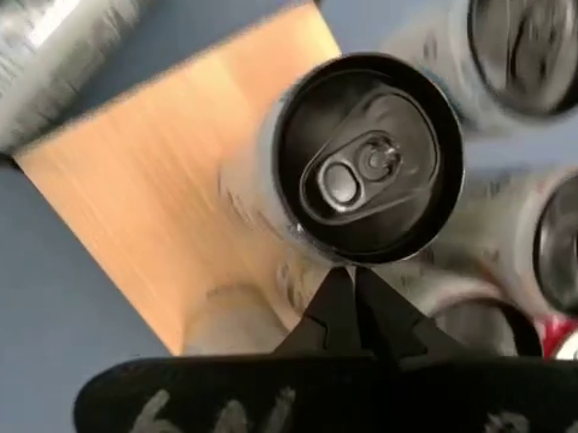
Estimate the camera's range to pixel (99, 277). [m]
0.260 m.

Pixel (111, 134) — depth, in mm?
222 mm.

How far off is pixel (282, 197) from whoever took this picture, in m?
0.095 m.

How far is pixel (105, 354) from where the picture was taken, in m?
0.261 m.

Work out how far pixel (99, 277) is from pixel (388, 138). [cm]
22.4 cm.

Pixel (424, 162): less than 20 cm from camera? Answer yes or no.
Yes.

